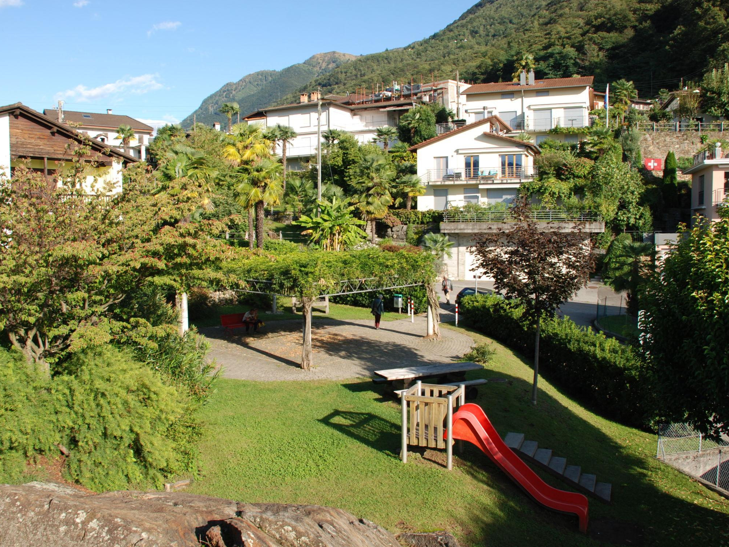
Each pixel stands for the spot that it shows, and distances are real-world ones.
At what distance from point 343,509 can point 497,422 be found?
5.43 metres

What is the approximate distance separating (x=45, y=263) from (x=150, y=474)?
4090mm

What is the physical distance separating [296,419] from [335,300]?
20.0 m

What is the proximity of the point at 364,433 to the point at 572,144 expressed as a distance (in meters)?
48.1

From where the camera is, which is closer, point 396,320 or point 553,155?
point 396,320

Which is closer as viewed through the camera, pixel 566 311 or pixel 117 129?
pixel 566 311

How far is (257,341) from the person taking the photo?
71.9 ft

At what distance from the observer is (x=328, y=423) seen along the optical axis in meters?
12.5

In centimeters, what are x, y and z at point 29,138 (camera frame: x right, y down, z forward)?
(-1383, -556, 2284)

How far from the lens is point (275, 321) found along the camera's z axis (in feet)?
86.1

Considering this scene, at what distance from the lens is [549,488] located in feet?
30.9

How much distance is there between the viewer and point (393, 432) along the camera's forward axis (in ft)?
39.0

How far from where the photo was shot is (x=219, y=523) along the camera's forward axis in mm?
5603

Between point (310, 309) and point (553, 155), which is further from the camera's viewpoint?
point (553, 155)

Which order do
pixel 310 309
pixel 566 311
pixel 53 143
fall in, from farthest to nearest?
pixel 566 311 > pixel 53 143 > pixel 310 309

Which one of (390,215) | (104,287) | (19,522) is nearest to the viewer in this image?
(19,522)

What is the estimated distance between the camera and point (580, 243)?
14.2 meters

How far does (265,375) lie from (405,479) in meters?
8.20

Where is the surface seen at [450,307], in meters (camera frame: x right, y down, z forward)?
(4.85, 1.94, 31.44)

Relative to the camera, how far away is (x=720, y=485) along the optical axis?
13.0 metres

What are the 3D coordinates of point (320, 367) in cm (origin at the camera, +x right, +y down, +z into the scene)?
(-140, 303, 1782)

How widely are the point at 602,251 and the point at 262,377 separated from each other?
109ft

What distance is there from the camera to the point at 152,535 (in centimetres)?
503
